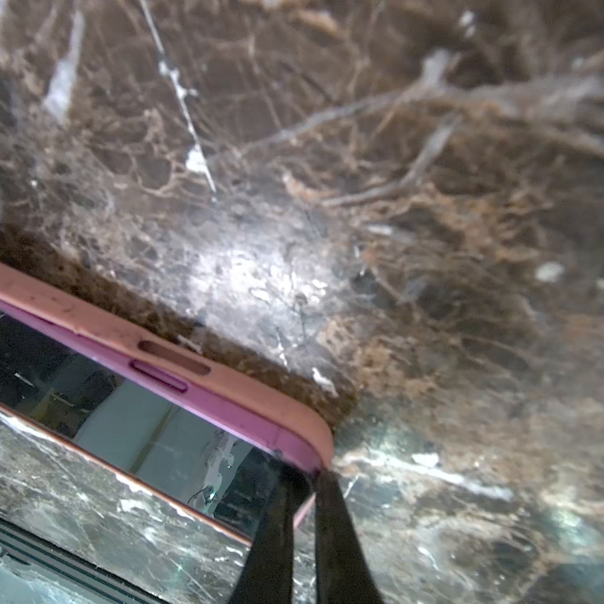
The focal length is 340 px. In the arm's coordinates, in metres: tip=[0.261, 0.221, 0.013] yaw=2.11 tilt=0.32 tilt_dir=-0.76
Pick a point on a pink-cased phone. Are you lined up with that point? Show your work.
Pink-cased phone: at (245, 407)
Spot straight below the gripper: (315, 444)
Gap right in the image ≈ -0.016 m
Gap up in the image ≈ 0.021 m
Image right, in the arm's axes = (cos(yaw), sin(yaw)) = (cos(2.11), sin(2.11)) = (-0.513, 0.858)
Image up, in the arm's axes = (-sin(yaw), cos(yaw)) = (-0.858, -0.513)
Move = gap right · image right + gap up · image up = -0.016 · (-0.513, 0.858) + 0.021 · (-0.858, -0.513) = (-0.010, -0.025) m
Target = tip + move = (0.261, 0.221) + (-0.010, -0.025) = (0.251, 0.196) m
Distance to move = √((-0.010)² + (-0.025)²) = 0.027 m
Lined up (within 0.02 m)? 0.027 ≥ 0.02, so no
